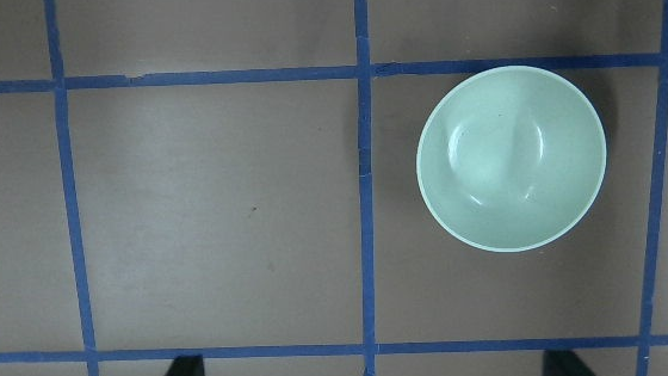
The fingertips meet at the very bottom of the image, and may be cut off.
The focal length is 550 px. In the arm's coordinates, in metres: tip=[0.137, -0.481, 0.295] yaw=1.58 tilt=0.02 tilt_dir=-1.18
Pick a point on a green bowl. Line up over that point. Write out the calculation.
Green bowl: pixel (511, 152)
Where the gripper would land: (351, 191)
Gap right in the image ≈ 0.129 m
Gap up in the image ≈ 0.030 m
Image right, in the arm's axes = (cos(yaw), sin(yaw)) = (cos(1.58), sin(1.58)) = (-0.009, 1.000)
Image up, in the arm's axes = (-sin(yaw), cos(yaw)) = (-1.000, -0.009)
Move = gap right * image right + gap up * image up = 0.129 * (-0.009, 1.000) + 0.030 * (-1.000, -0.009) = (-0.031, 0.129) m
New position = tip + move = (0.137, -0.481) + (-0.031, 0.129) = (0.106, -0.352) m
Length of the move = sqrt((-0.031)^2 + 0.129^2) = 0.133 m
Lined up already (within 0.02 m)? 0.133 >= 0.02, so no
